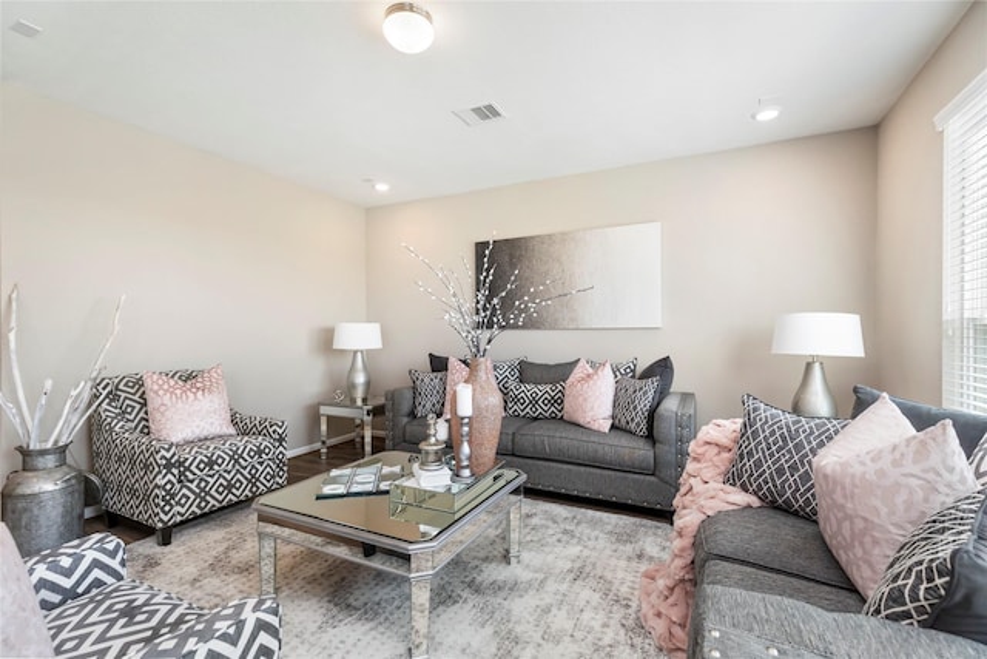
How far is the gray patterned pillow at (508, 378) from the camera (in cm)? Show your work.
Opposite edges: (507, 360), (506, 393)
Physical span ≈ 27.5 cm
Span in pixels = √((507 - 506)² + (393 - 360)²) = 33 px
Focal length ≈ 430 px
Distance from the camera = focal length · physical span / span in pixels = 430 · 27.5 / 33 = 358.3 cm
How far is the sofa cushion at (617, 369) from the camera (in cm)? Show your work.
Opposite edges: (586, 362), (637, 360)
Physical span ≈ 38.5 cm
Span in pixels = √((637 - 586)² + (362 - 360)²) = 51 px
Distance from the camera = focal length · physical span / span in pixels = 430 · 38.5 / 51 = 324.6 cm
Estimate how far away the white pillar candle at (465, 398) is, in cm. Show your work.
Opposite edges: (464, 382), (464, 417)
Physical span ≈ 16.0 cm
Span in pixels = 417 - 382 = 35 px
Distance from the camera = focal length · physical span / span in pixels = 430 · 16.0 / 35 = 196.6 cm
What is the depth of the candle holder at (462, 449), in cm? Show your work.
Opposite edges: (464, 416), (464, 483)
Physical span ≈ 31.2 cm
Span in pixels = 483 - 416 = 67 px
Distance from the camera = focal length · physical span / span in pixels = 430 · 31.2 / 67 = 200.2 cm
